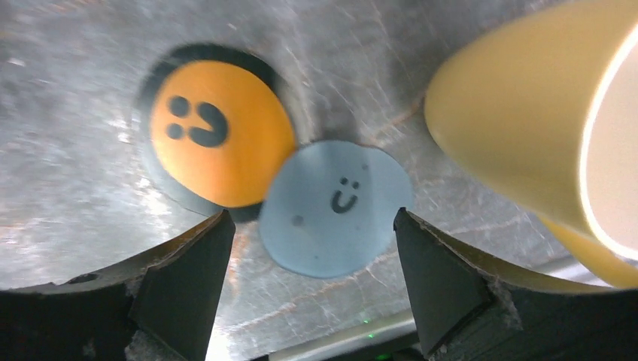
Query: If the gripper must avoid moving toward the yellow mug, should it shift right or left in the camera image?
Result: left
Query: In a per-half count of items, which half's total, left or right, does the yellow mug not add to?
Result: left
